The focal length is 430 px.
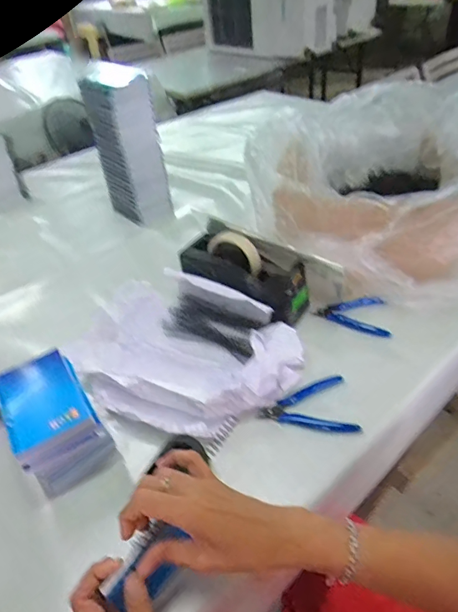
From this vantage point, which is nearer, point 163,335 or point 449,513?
point 163,335

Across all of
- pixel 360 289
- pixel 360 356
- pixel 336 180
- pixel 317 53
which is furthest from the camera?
pixel 317 53

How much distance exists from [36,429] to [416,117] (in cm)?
73.3

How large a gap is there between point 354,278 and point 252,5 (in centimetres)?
216.8

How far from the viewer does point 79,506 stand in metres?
0.465

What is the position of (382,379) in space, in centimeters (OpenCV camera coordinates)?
(20.4, 9.7, 57.1)

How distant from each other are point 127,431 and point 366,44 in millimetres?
2704

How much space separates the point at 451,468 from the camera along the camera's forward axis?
1.155 meters

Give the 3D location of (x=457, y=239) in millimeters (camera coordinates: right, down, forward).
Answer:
(298, -87, 558)

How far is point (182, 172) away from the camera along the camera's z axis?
3.594 feet

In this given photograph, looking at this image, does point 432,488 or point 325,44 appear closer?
point 432,488

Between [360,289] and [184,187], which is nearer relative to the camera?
[360,289]

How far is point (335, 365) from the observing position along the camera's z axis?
0.595m

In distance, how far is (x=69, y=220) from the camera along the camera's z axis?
103.3 cm

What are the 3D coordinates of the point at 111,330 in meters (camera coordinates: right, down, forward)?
(-0.171, 0.036, 0.626)

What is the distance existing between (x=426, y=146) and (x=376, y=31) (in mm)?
2162

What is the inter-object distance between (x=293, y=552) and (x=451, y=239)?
43.2cm

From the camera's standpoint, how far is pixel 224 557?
0.334 meters

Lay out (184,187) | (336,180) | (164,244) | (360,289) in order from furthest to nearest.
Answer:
(184,187)
(164,244)
(336,180)
(360,289)

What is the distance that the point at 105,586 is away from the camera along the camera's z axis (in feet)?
1.120

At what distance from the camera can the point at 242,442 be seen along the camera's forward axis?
523mm

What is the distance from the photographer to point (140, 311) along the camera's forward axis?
26.79 inches

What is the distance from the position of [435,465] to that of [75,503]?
1011mm
